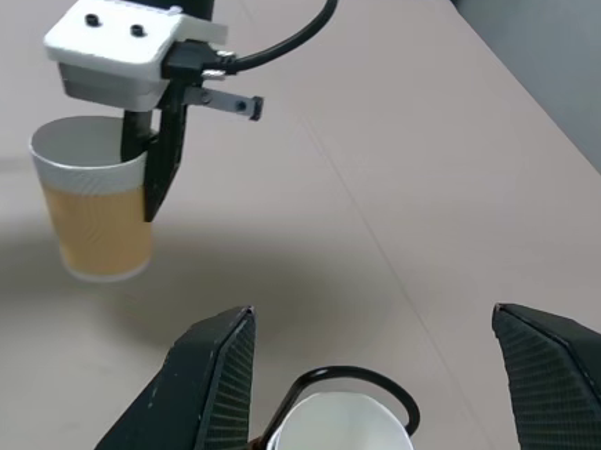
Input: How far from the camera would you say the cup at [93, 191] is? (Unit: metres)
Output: 0.291 m
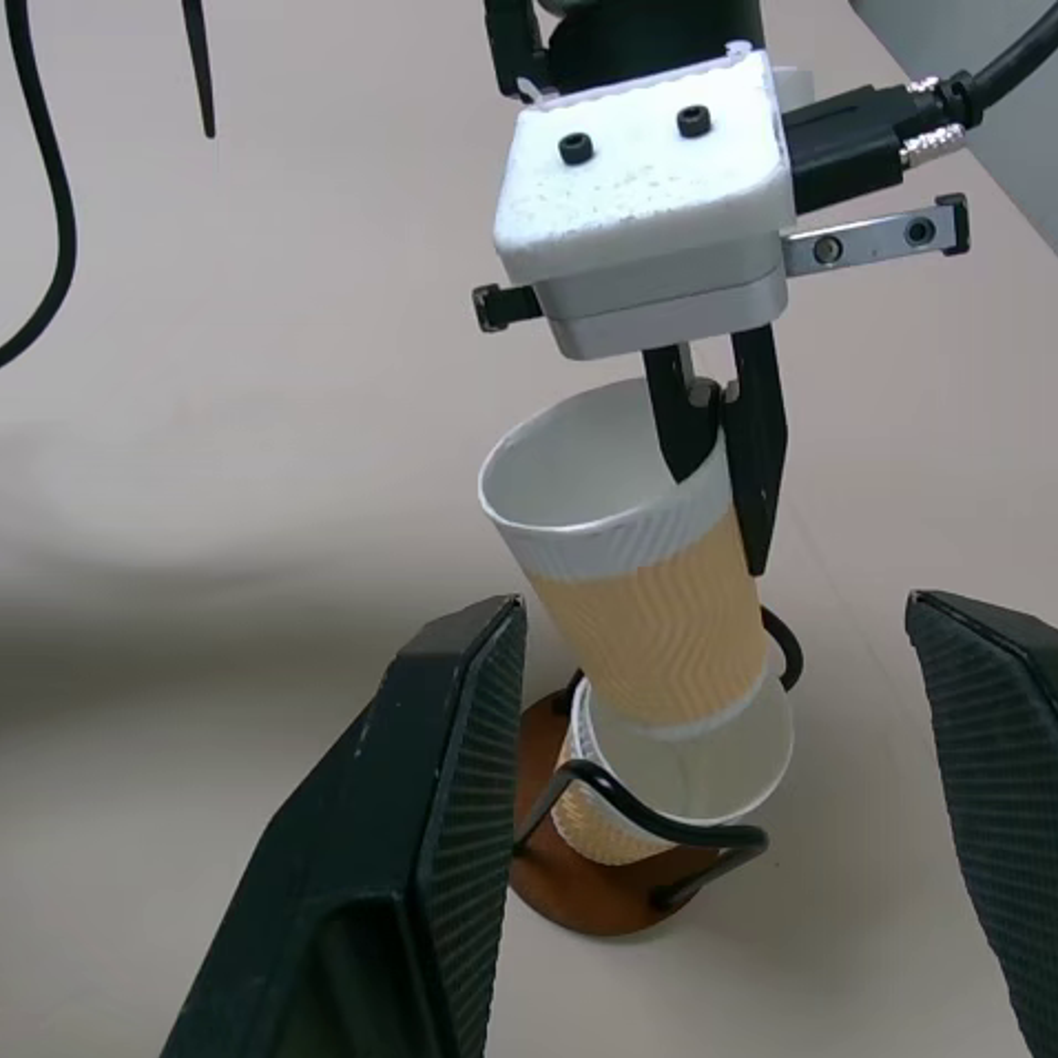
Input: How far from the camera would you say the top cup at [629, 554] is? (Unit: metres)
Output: 0.212 m
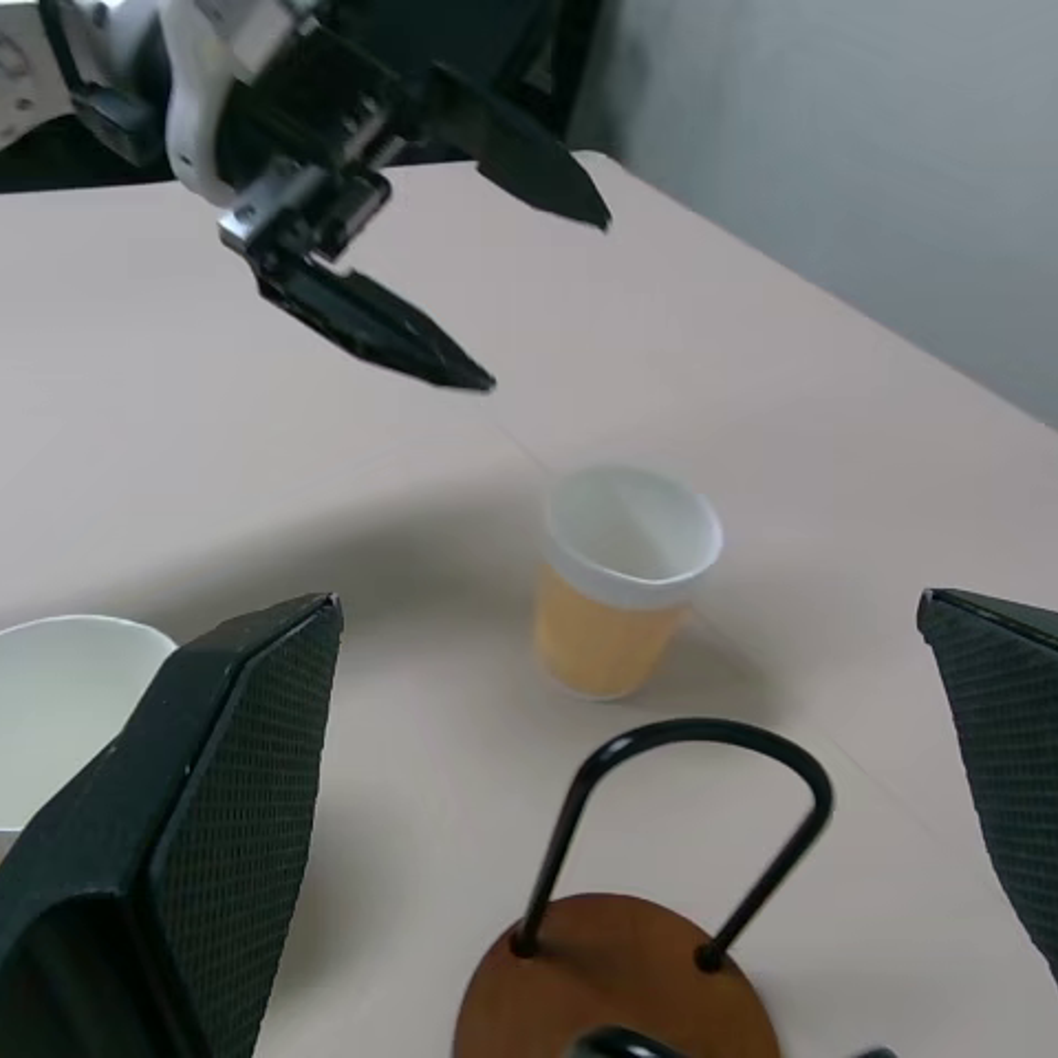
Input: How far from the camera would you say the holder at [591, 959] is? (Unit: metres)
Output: 0.284 m
